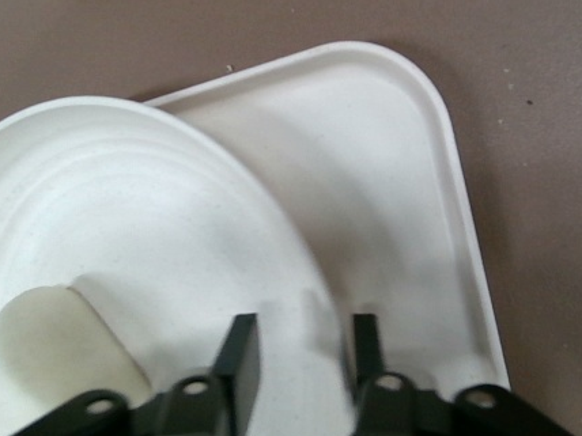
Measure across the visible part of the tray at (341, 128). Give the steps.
Real size ≈ 6.1 cm
Edge pixels: (314, 255), (452, 132)
Size in pixels = √((452 - 314)² + (255 - 132)²) = 185 px
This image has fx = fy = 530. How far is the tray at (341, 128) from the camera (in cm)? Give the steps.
Depth = focal length × real size / size in pixels = 530 × 6.1 / 185 = 17.5 cm
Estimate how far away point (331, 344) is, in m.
0.17
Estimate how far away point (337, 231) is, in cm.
17.6
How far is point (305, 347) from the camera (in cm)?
17.3
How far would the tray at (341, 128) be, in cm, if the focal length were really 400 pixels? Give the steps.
Depth = focal length × real size / size in pixels = 400 × 6.1 / 185 = 13.2 cm
